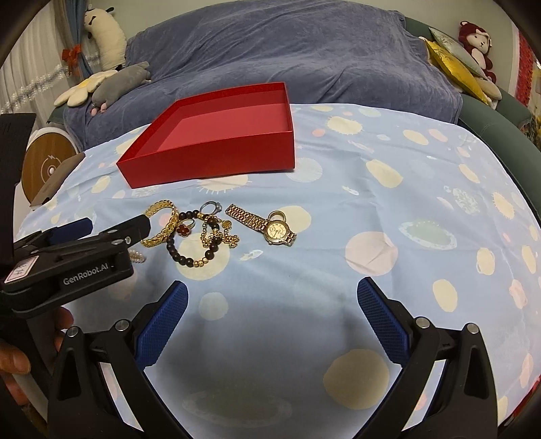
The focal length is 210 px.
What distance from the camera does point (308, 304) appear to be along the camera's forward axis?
5.58 inches

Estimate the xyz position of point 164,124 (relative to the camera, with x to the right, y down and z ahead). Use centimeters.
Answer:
(-20.5, -18.4, 33.6)

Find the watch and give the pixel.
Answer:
(267, 225)

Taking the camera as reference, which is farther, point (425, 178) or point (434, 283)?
point (425, 178)

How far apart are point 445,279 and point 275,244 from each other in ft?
0.535

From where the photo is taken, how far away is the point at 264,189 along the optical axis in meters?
0.222

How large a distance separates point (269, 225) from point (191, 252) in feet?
0.250

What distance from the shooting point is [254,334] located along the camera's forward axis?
5.13 inches

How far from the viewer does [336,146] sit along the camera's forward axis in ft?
0.859

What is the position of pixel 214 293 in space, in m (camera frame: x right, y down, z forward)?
(-0.044, 0.059, 0.153)

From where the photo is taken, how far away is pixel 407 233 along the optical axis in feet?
0.556

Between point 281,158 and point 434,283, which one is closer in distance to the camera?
point 434,283

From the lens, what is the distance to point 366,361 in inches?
4.21

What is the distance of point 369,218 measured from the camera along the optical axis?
0.608 ft

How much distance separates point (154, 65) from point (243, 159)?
147.0cm

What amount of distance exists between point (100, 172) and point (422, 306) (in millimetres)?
528

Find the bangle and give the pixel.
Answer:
(166,225)

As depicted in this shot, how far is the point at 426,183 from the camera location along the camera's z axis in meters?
0.210

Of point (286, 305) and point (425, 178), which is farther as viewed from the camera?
point (425, 178)
